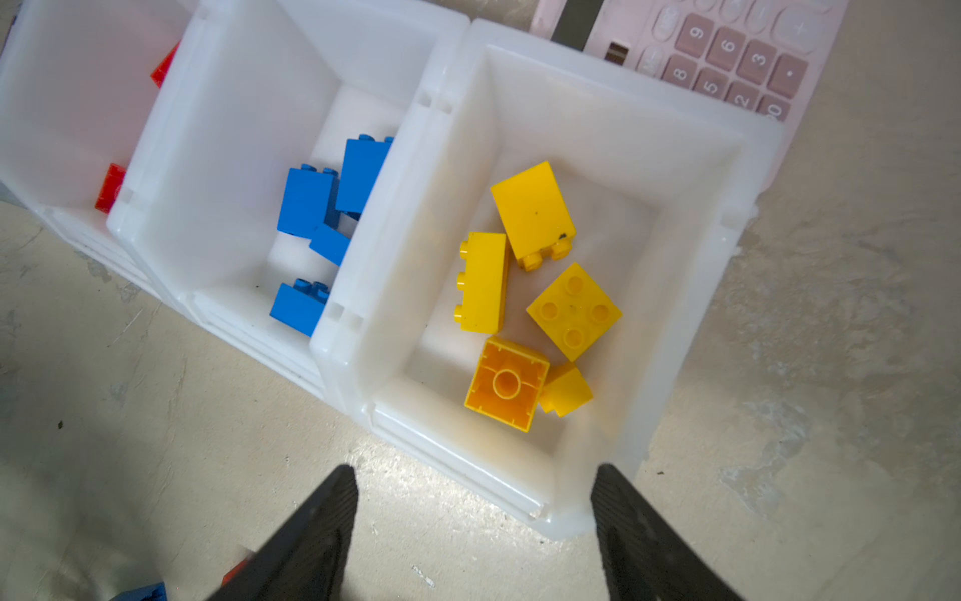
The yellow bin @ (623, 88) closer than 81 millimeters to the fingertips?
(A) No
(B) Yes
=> (A) No
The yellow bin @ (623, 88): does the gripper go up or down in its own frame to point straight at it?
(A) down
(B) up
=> (B) up
